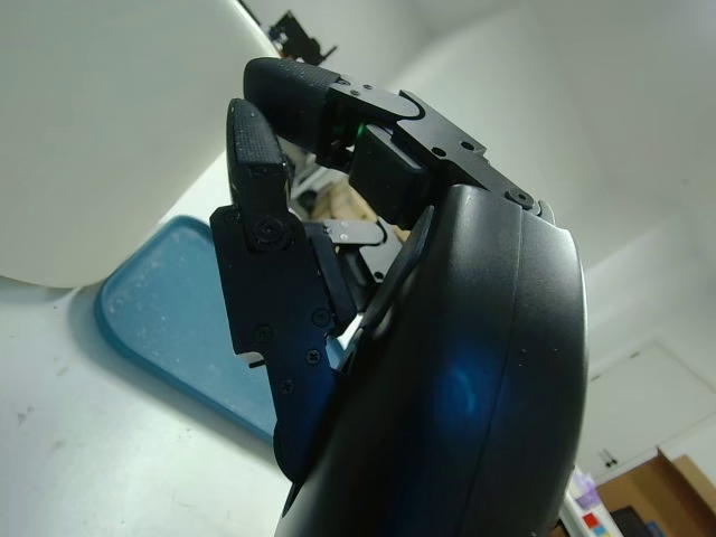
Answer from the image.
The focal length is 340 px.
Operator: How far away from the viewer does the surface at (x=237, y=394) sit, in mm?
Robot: about 205 mm
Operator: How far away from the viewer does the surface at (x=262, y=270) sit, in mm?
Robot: about 78 mm
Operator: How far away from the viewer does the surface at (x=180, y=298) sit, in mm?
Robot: about 215 mm
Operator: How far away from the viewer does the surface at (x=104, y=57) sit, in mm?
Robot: about 117 mm
